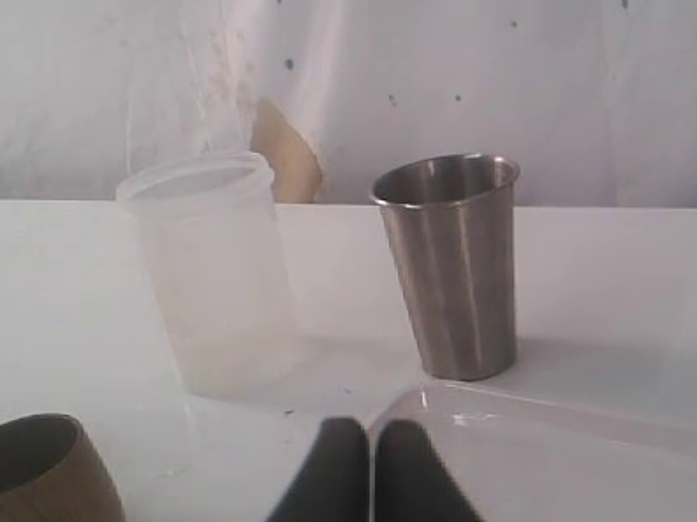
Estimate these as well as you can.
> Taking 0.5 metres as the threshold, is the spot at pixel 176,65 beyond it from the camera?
Yes.
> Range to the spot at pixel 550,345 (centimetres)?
55.5 centimetres.
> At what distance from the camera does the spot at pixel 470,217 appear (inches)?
18.6 inches.
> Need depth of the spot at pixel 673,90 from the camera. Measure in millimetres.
735 millimetres.
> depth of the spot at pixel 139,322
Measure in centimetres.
72.3 centimetres.
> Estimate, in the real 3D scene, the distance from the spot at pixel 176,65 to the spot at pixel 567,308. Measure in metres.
0.604 metres.
